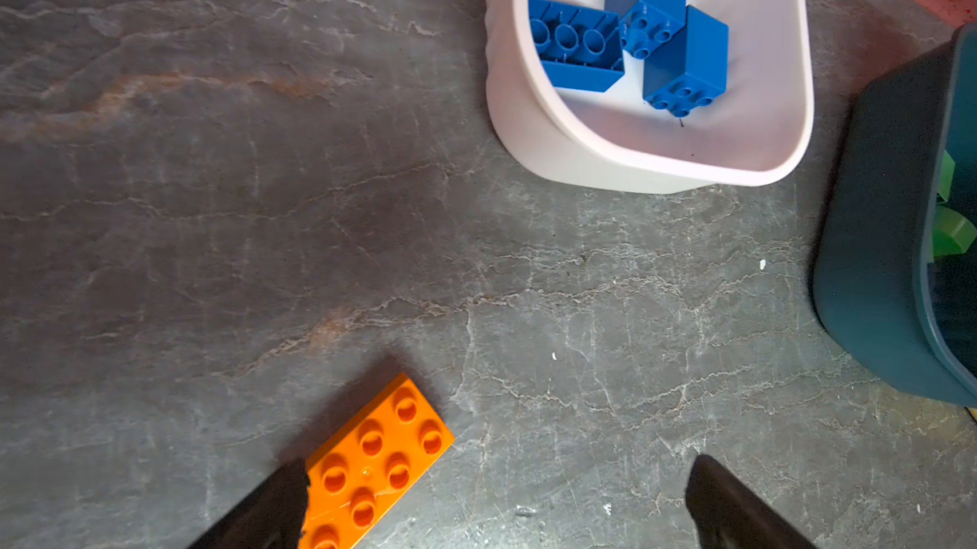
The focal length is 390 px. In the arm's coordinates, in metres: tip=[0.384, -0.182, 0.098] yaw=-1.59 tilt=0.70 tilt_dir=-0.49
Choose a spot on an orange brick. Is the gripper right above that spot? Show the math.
Orange brick: pixel (375, 471)
Spot straight below the gripper: (434, 419)
Gap right in the picture ≈ -0.022 m
Gap up in the picture ≈ -0.016 m
Picture right, in the arm's axes = (cos(yaw), sin(yaw)) = (cos(-1.59), sin(-1.59)) = (-0.019, -1.000)
Picture up, in the arm's axes = (-sin(yaw), cos(yaw)) = (1.000, -0.019)
Move = gap right * picture right + gap up * picture up = -0.022 * (-0.019, -1.000) + (-0.016) * (1.000, -0.019) = (-0.016, 0.022) m
Goal = tip + move = (0.384, -0.182) + (-0.016, 0.022) = (0.368, -0.160) m
Length of the move = sqrt((-0.016)^2 + 0.022^2) = 0.027 m
Lined up (within 0.02 m)? 0.027 >= 0.02, so no
